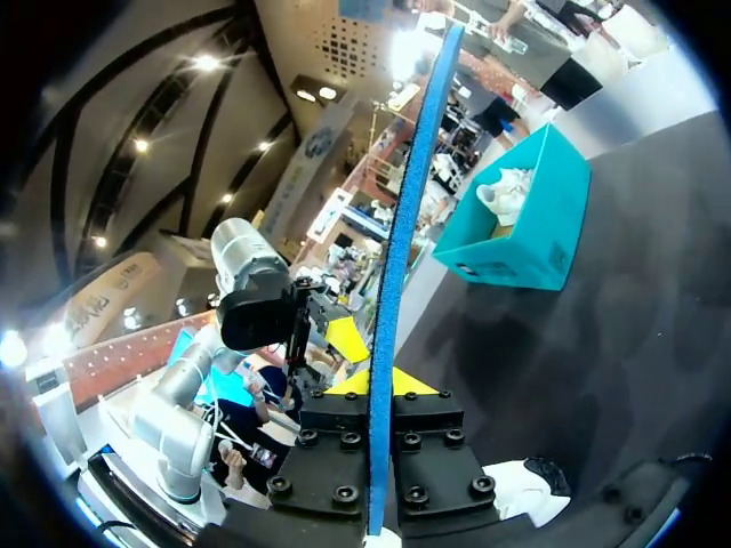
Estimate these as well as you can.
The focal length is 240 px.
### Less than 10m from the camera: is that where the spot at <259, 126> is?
Yes

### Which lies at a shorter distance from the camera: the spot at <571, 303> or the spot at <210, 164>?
The spot at <571, 303>

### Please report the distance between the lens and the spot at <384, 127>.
5.51m

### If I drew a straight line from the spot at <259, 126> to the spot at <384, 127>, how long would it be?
3.32m

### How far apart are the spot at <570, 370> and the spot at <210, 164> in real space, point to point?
6.35m

